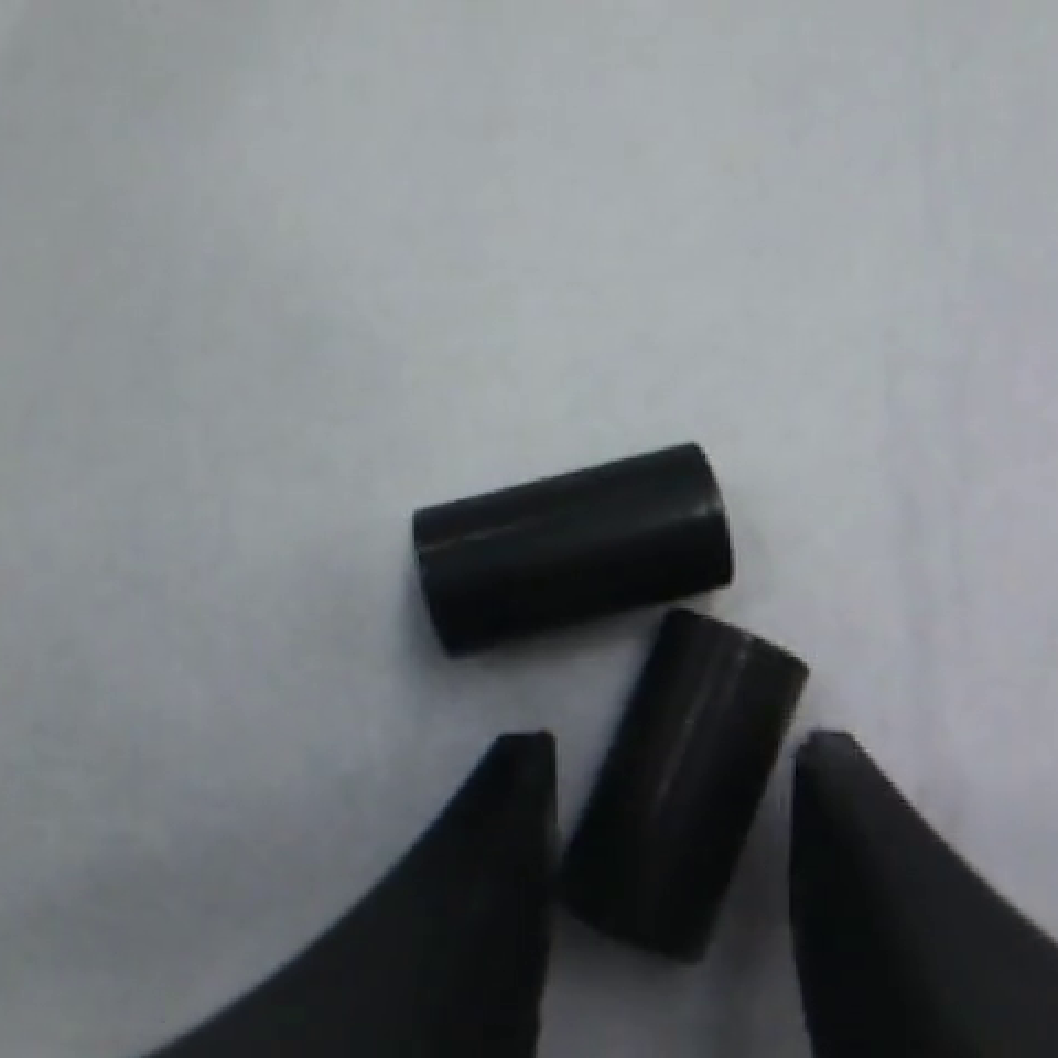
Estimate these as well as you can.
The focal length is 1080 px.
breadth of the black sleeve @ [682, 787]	2cm
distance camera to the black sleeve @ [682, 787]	12cm
